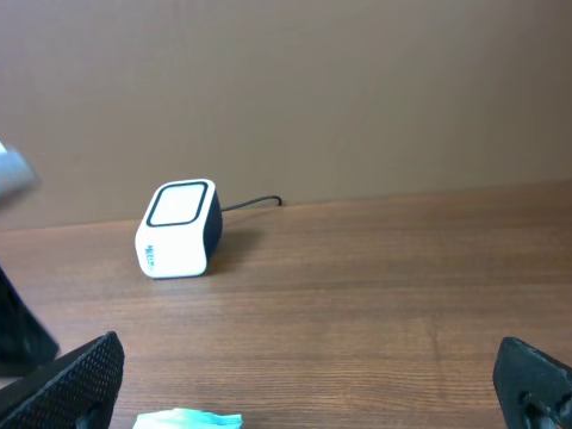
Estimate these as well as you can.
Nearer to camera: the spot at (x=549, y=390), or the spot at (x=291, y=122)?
The spot at (x=549, y=390)

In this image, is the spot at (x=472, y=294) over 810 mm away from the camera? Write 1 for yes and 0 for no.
0

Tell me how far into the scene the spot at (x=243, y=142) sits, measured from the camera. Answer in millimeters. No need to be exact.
About 618 mm

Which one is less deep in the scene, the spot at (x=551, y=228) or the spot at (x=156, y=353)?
The spot at (x=156, y=353)

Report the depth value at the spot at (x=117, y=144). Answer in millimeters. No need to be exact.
About 650 mm

